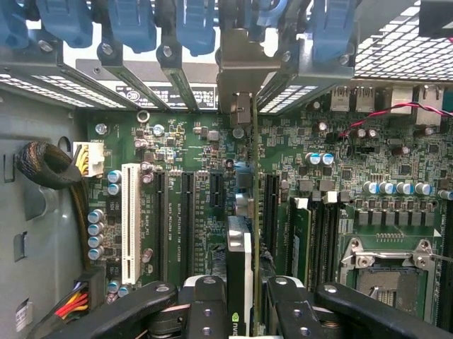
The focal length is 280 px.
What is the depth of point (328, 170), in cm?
21.0
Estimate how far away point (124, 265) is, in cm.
19.8
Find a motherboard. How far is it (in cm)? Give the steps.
Pixel: (352, 206)
Opposite edges: (89, 194), (445, 218)
Span in pixels = √((445 - 89)² + (218 - 194)²) = 357 px
Real span ≈ 27.4 cm
Distance from the camera = focal length · real span / span in pixels = 280 · 27.4 / 357 = 21.5 cm
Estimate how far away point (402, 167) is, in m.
0.21
